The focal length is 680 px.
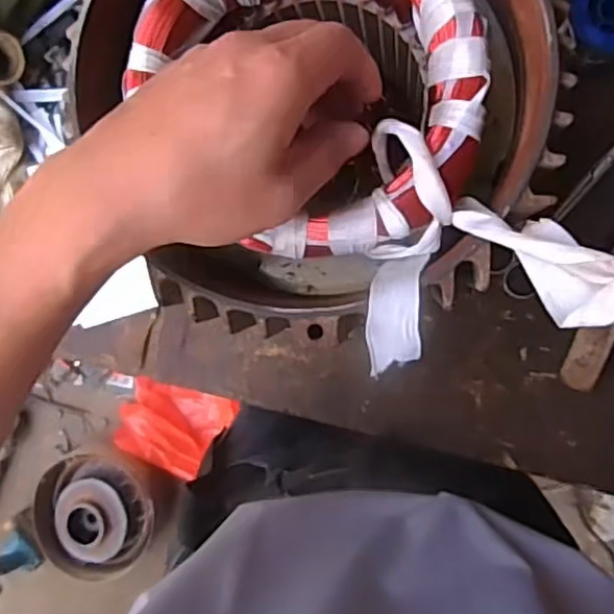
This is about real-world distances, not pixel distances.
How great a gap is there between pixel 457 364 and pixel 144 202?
39.3 cm

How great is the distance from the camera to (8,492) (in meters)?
1.573

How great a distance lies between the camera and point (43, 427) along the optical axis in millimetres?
1536

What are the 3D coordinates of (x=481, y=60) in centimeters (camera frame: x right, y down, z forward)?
(7.7, -11.1, 28.9)

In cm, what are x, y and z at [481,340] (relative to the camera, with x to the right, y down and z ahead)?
(14.0, 2.0, 57.1)

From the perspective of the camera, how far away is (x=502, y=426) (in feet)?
1.876

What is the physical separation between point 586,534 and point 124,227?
1371 millimetres

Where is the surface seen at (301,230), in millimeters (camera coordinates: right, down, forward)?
(-3, -38, 305)

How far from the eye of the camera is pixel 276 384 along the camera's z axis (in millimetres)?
599

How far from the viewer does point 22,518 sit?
1.507 m

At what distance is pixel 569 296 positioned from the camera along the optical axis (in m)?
0.271

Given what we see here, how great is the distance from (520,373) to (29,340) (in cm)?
41.8

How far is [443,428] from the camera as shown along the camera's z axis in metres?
0.581

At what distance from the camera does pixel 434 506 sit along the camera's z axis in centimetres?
46.1

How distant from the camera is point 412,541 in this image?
434mm
